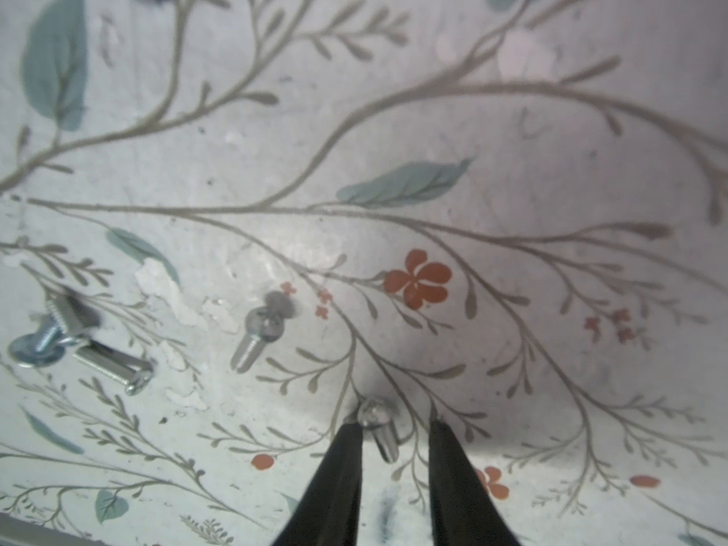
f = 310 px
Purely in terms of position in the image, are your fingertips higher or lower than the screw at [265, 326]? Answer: lower
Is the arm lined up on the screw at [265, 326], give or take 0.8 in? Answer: no
